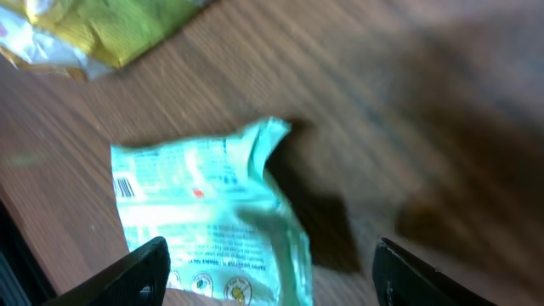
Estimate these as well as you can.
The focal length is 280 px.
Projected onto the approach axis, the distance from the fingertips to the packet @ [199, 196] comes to 2.7 cm.
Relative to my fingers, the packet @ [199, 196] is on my left.
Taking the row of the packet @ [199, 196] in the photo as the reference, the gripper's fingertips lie below it.
